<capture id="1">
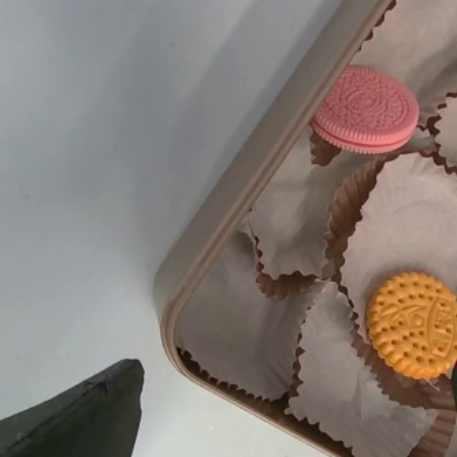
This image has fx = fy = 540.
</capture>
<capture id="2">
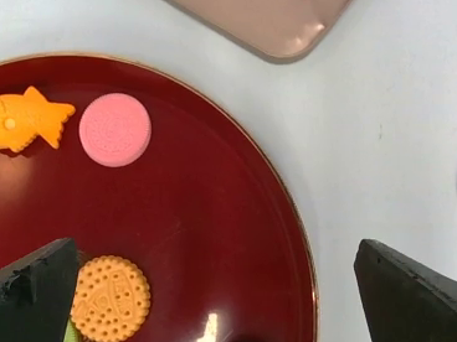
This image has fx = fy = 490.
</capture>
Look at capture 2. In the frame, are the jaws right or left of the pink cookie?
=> Right.
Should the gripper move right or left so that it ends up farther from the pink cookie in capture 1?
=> Left.
